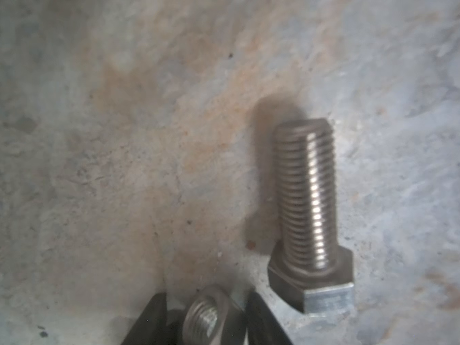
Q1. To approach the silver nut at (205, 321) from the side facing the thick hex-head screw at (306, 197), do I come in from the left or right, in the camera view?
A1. right

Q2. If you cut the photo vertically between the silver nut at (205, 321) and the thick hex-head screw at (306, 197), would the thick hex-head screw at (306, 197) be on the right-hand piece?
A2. yes

